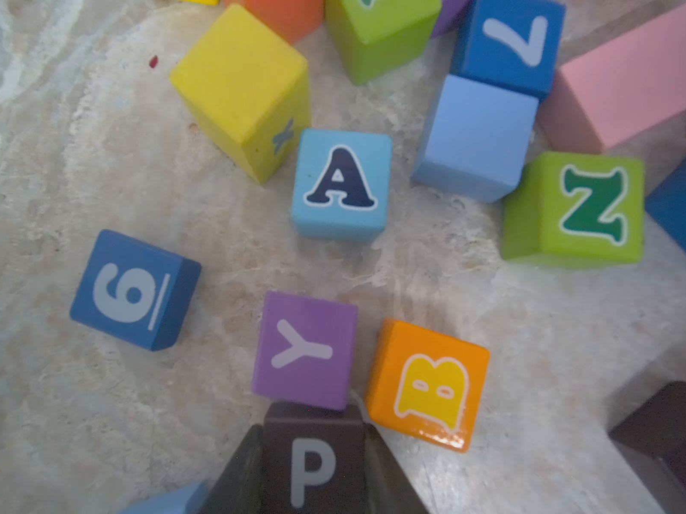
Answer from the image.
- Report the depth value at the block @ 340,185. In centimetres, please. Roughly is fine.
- 8 cm
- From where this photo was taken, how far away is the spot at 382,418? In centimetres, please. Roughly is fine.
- 8 cm
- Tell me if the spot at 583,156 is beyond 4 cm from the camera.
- Yes
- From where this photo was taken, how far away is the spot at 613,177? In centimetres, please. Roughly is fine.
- 9 cm
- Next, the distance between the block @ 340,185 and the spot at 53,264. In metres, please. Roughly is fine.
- 0.11 m
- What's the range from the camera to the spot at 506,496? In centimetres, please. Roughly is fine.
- 9 cm
